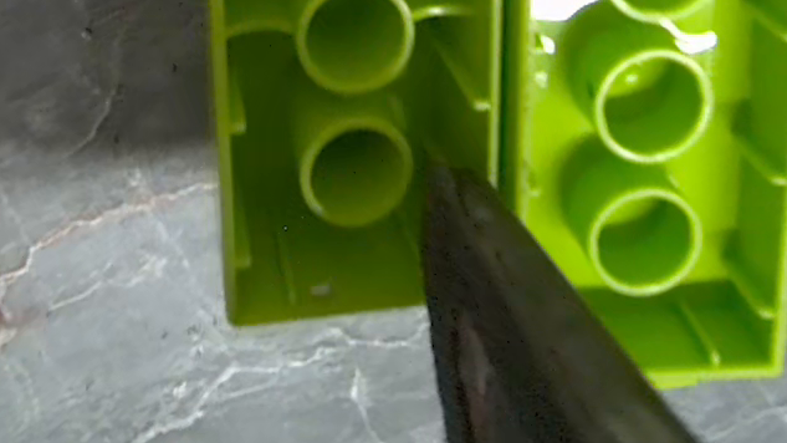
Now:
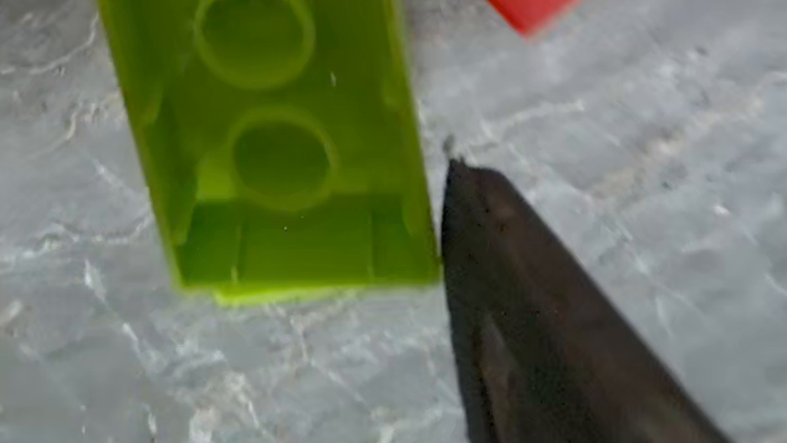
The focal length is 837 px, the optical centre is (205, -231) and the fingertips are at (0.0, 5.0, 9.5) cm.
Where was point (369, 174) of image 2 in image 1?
[731, 258]
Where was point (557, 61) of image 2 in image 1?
out of view
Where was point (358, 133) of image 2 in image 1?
[727, 213]
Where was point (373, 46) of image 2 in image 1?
[767, 120]
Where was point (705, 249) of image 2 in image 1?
out of view
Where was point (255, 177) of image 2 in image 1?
[614, 258]
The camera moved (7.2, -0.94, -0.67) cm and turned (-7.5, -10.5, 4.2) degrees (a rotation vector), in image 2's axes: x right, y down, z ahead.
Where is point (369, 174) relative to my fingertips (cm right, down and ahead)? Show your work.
In image 1: (731, 258)
Lens distortion: small
Without the rotation = (731, 258) rotated by (7.5, 10.5, -4.2) degrees = (964, 132)
Parallax in x = 964 − 369 = 595 px
Pixels from centre = 964 − 205 = 759 px
Depth = (focal length × move right − pixels from centre × move ahead) ÷ parallax = (837 × 7.2 − 759 × (-0.67)) ÷ 595 = (6026.4 − (-508.53)) ÷ 595 = 6534.93 ÷ 595 = 11.0 cm
Right of the camera ≈ 2.2 cm
Down from the camera ≈ 5.0 cm
Offset = (right, down, depth) − fingertips = (2.2, 5.0, 11.0) − (0.0, 5.0, 9.5) = (2.2, 0.0, 1.5) cm
Is that point where the fingertips would close? maybe
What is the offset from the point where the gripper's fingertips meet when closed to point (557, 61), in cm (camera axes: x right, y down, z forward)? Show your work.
In image 1: out of view, so can't triangulate
Depth by eye ≈ 11.9 cm
Right of the camera ≈ 5.0 cm
Down from the camera ≈ 3.9 cm
Offset = (right, down, depth) − fingertips = (5.0, 3.9, 11.9) − (0.0, 5.0, 9.5) = (5.0, -1.1, 2.4) cm
Is that point where the fingertips would close? no
